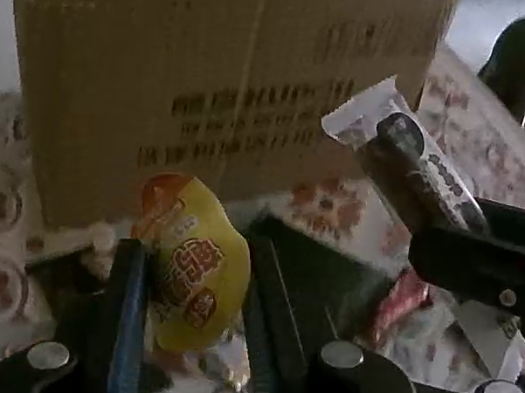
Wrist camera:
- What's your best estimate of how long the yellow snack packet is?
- 41 mm
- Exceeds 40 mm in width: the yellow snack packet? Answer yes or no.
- no
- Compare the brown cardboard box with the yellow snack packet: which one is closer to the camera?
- the yellow snack packet
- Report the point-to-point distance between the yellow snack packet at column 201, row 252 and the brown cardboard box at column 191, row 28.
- 131 mm
